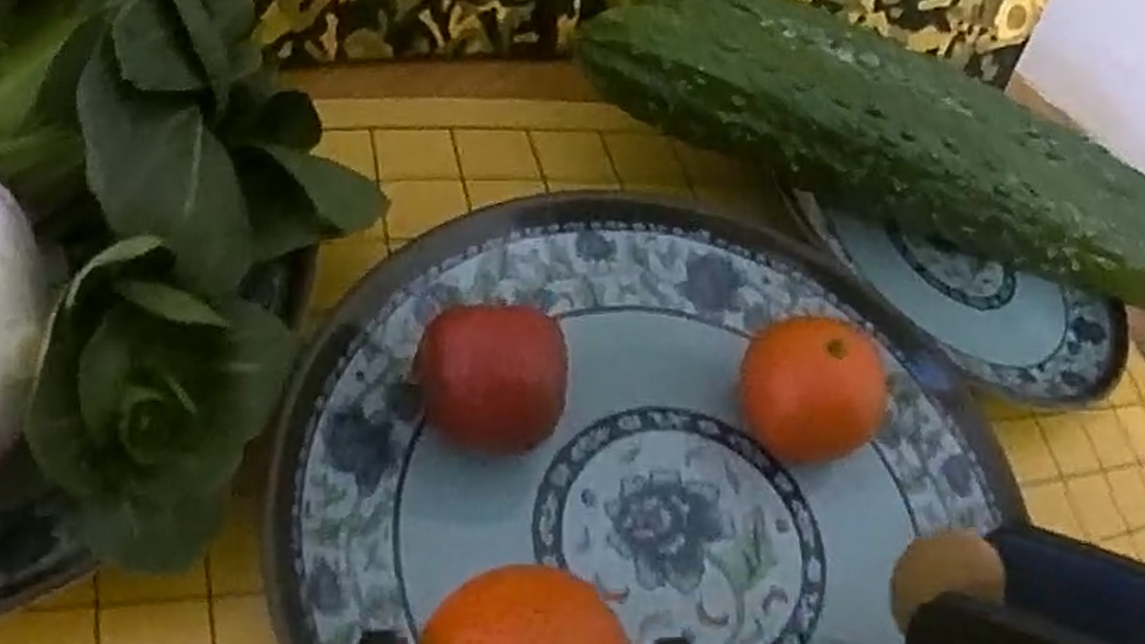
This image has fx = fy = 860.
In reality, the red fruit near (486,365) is 3 centimetres wide.
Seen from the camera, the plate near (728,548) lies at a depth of 18 centimetres.
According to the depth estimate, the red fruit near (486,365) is 16 centimetres from the camera.
